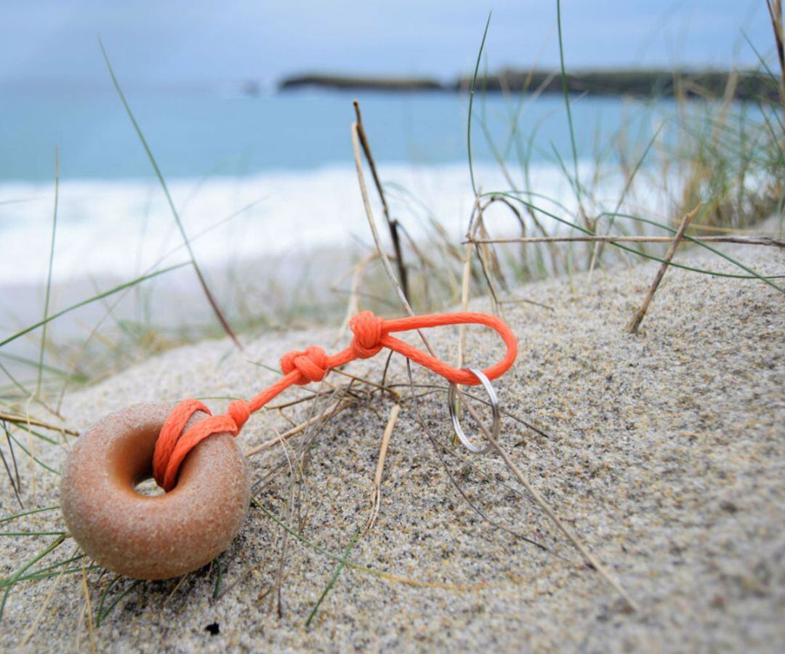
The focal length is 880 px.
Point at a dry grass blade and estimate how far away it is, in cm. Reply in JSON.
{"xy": [552, 514], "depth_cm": 23.2}
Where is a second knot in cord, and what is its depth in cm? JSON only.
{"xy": [365, 334], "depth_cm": 27.1}
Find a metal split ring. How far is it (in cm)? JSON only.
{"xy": [493, 408], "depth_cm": 23.8}
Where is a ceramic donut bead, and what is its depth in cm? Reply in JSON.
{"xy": [158, 517], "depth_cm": 22.8}
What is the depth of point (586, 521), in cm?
23.8
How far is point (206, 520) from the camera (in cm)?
23.2
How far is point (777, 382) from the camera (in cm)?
24.9
